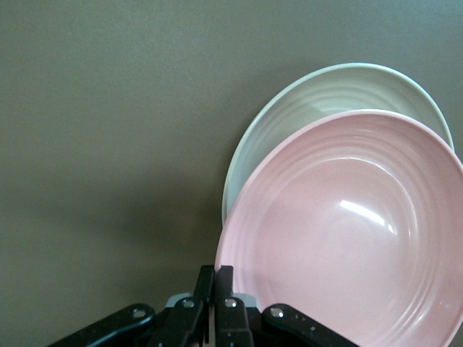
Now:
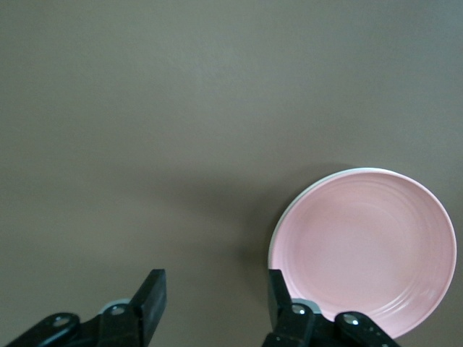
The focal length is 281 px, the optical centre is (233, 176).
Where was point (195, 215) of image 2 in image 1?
[105, 111]
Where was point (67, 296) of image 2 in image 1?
out of view
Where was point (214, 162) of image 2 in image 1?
[149, 23]
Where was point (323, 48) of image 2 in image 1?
out of view
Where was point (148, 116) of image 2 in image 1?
out of view
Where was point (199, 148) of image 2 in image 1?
out of view
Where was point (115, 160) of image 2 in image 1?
out of view
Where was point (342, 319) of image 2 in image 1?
on the gripper
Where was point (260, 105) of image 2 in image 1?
out of view
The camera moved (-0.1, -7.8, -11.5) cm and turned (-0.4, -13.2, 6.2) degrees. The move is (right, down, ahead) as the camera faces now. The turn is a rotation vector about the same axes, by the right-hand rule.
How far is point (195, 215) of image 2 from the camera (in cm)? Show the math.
Same point in image 1: (105, 111)
Lens distortion: small
Corrected for the turn = (105, 111) rotated by (0.4, 13.2, -6.2) degrees = (171, 124)
Shift in y = 124 - 215 = -91 px
Pixels from centre = 124 - 176 = -52 px
Depth = (focal length · move down - pixels from centre · move ahead) / shift = (281 · (-7.8) - (-52) · (-11.5)) / (-91) = (-2191.8 - 598) / (-91) = -2789.8 / (-91) = 30.7 cm
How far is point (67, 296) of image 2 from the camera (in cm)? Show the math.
Same point in image 1: out of view, so can't triangulate
Depth by eye ≈ 32.0 cm
